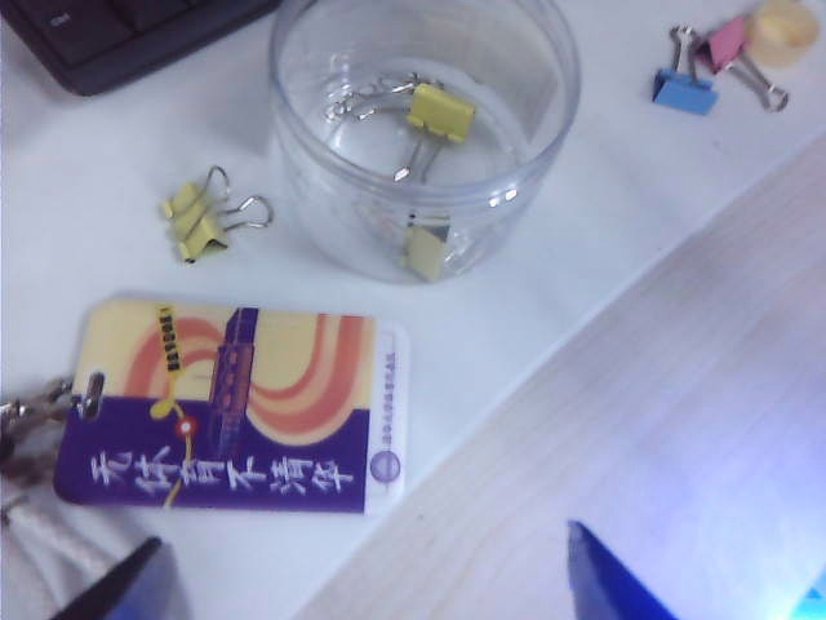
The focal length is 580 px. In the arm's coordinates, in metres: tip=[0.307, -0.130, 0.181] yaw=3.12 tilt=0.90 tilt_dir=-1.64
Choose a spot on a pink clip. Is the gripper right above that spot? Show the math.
Pink clip: at (724, 44)
Where the gripper would land: (370, 552)
Offset right in the picture ≈ 0.153 m
Offset up in the picture ≈ 0.225 m
Picture right, in the arm's axes = (cos(yaw), sin(yaw)) = (cos(3.12), sin(3.12)) = (-1.000, 0.022)
Picture up, in the arm's axes = (-sin(yaw), cos(yaw)) = (-0.022, -1.000)
Move = offset right × picture right + offset up × picture up = 0.153 × (-1.000, 0.022) + 0.225 × (-0.022, -1.000) = (-0.158, -0.222) m
Goal = tip + move = (0.307, -0.130) + (-0.158, -0.222) = (0.149, -0.352) m
Distance to move = √((-0.158)² + (-0.222)²) = 0.272 m
Lined up (within 0.02 m)? 0.272 ≥ 0.02, so no
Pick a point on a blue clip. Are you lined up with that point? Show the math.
Blue clip: at (687, 93)
Where the gripper would land: (370, 552)
Offset right in the picture ≈ 0.132 m
Offset up in the picture ≈ 0.196 m
Picture right, in the arm's axes = (cos(yaw), sin(yaw)) = (cos(3.12), sin(3.12)) = (-1.000, 0.022)
Picture up, in the arm's axes = (-sin(yaw), cos(yaw)) = (-0.022, -1.000)
Move = offset right × picture right + offset up × picture up = 0.132 × (-1.000, 0.022) + 0.196 × (-0.022, -1.000) = (-0.136, -0.193) m
Goal = tip + move = (0.307, -0.130) + (-0.136, -0.193) = (0.171, -0.323) m
Distance to move = √((-0.136)² + (-0.193)²) = 0.236 m
Lined up (within 0.02 m)? 0.236 ≥ 0.02, so no
